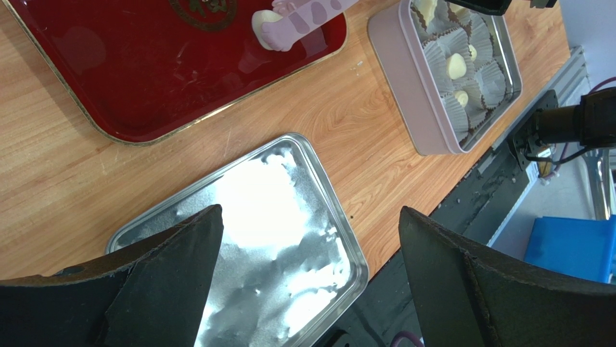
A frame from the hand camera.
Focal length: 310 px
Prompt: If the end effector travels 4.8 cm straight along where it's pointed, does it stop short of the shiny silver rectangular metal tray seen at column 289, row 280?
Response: No.

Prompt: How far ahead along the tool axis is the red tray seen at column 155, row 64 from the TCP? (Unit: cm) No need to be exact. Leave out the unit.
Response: 13

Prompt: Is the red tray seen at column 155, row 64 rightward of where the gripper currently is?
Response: No.

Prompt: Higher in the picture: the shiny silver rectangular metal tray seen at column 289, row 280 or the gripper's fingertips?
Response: The gripper's fingertips.

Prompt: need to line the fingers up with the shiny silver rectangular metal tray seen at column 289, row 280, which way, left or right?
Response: left

